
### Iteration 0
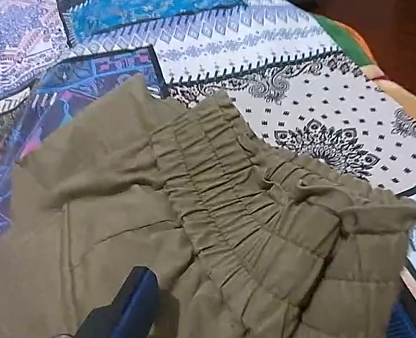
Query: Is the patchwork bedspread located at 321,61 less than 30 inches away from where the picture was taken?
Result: yep

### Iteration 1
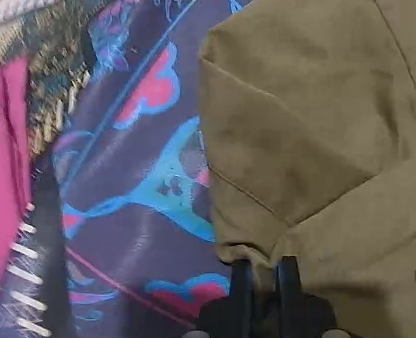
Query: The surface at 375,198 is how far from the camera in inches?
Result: around 4.3 inches
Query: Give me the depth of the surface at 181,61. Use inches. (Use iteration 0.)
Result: around 15.4 inches

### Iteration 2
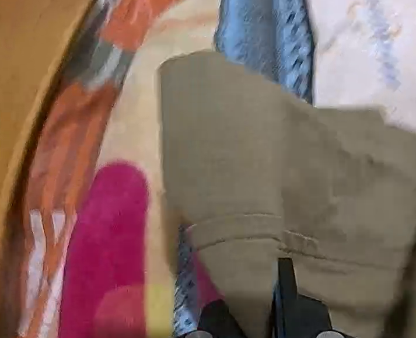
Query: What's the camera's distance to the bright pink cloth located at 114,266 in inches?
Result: around 7.2 inches
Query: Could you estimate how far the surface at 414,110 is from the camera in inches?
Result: around 9.6 inches
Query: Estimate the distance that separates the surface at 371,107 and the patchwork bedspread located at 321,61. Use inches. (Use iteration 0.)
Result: around 3.6 inches
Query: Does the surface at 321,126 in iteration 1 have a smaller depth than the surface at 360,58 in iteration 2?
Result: yep
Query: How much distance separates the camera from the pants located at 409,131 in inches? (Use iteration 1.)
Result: around 4.8 inches
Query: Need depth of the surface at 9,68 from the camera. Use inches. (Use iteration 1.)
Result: around 8.3 inches
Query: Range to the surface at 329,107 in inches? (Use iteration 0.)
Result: around 14.0 inches
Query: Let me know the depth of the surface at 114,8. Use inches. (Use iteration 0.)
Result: around 20.1 inches
